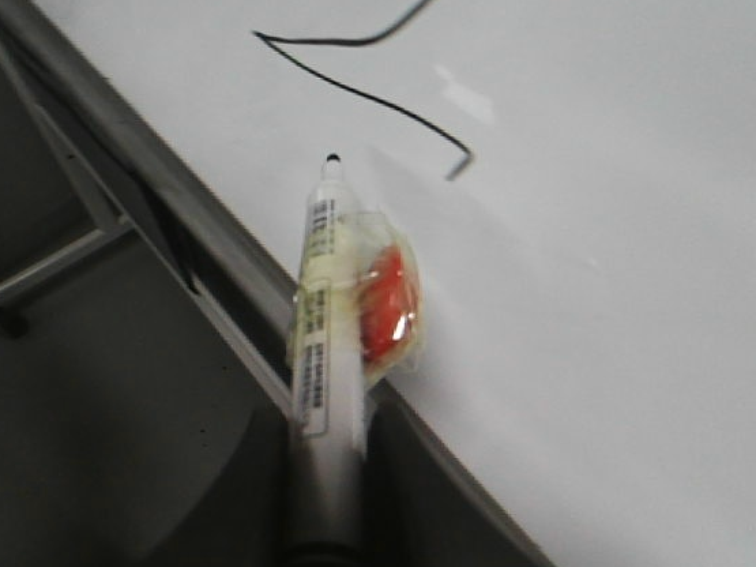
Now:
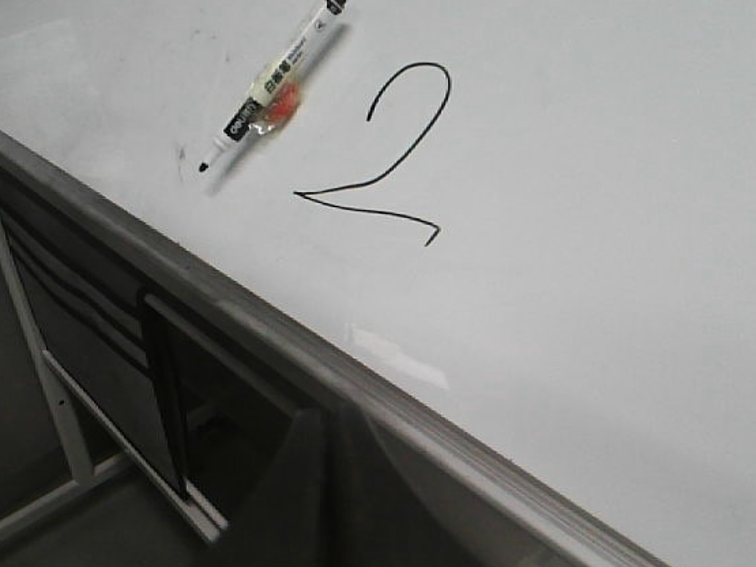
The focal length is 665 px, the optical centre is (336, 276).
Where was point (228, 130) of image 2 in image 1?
out of view
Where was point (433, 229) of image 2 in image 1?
[462, 154]
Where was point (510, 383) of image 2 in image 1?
[544, 434]
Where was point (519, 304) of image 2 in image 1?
[580, 319]
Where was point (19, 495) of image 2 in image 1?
[46, 241]
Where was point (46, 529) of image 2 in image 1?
[79, 272]
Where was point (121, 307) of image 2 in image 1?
hidden
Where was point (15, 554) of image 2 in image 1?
[51, 293]
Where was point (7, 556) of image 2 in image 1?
[44, 296]
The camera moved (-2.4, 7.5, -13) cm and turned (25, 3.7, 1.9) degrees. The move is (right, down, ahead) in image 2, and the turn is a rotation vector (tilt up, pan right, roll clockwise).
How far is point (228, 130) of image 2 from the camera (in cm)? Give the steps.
In image 1: out of view, so can't triangulate
Depth by eye ≈ 41.4 cm
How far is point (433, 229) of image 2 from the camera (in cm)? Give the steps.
In image 1: (462, 154)
Lens distortion: small
Without the rotation = (462, 154) rotated by (-25, -3.7, -1.9) degrees = (420, 446)
Shift in y = 446 − 229 = 217 px
Pixels from centre = 446 − 276 = 170 px
Depth = (focal length × move down − pixels from centre × move ahead) / shift = (665 × 7.5 − 170 × (-13)) / 217 = (4987.5 − (-2210)) / 217 = 7197.5 / 217 = 33.2 cm
